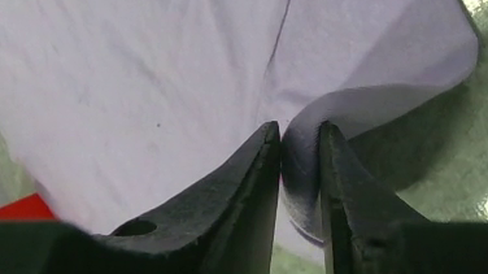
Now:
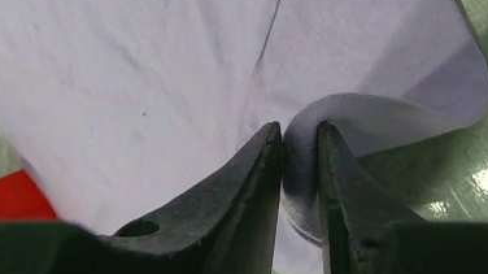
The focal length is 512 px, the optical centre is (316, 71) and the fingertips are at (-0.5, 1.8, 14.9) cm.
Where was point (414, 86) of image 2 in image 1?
[415, 70]
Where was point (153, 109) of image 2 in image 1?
[168, 119]
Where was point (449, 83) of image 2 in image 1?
[446, 63]
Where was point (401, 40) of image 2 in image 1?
[403, 29]
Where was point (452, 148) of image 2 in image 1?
[453, 130]
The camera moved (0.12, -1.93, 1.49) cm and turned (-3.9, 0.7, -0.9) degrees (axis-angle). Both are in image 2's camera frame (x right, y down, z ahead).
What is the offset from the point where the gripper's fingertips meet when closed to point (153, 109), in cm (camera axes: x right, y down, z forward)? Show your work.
In image 1: (168, 119)
Lens distortion: small
Without the rotation = (168, 119) rotated by (3.9, -0.7, 0.9) degrees = (161, 82)
Parallax in y = 82 − 109 = -27 px
Pixels from centre = 82 − 71 = 11 px
Depth = (focal length × move down − pixels from centre × move ahead) ÷ parallax = (512 × (-1.93) − 11 × 1.49) ÷ (-27) = (-988.16 − 16.39) ÷ (-27) = -1004.55 ÷ (-27) = 37.2 cm
Right of the camera = (x − centre x) × depth ÷ focal length = (153 − 316) × 37.2 ÷ 512 = -11.8 cm
Down from the camera = (y − centre y) × depth ÷ focal length = (109 − 71) × 37.2 ÷ 512 = 2.8 cm
From the fingertips = (right, down, depth) − fingertips = (-11.8, 2.8, 37.2) − (-0.5, 1.8, 14.9) = (-11.3, 1.0, 22.3) cm
Would closing now pinch that exact spot? no
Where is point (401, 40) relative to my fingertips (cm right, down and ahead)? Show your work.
In image 1: (403, 29)
Lens distortion: small
Without the rotation = (403, 29) rotated by (3.9, -0.7, 0.9) degrees = (398, -5)
Parallax in y = -5 − 40 = -45 px
Pixels from centre = -5 − 71 = -76 px
Depth = (focal length × move down − pixels from centre × move ahead) ÷ parallax = (512 × (-1.93) − (-76) × 1.49) ÷ (-45) = (-988.16 − (-113.24)) ÷ (-45) = -874.92 ÷ (-45) = 19.4 cm
Right of the camera = (x − centre x) × depth ÷ focal length = (401 − 316) × 19.4 ÷ 512 = 3.2 cm
Down from the camera = (y − centre y) × depth ÷ focal length = (40 − 71) × 19.4 ÷ 512 = -1.2 cm
From the fingertips = (right, down, depth) − fingertips = (3.2, -1.2, 19.4) − (-0.5, 1.8, 14.9) = (3.7, -3.0, 4.5) cm
Would closing now pinch that exact spot? no
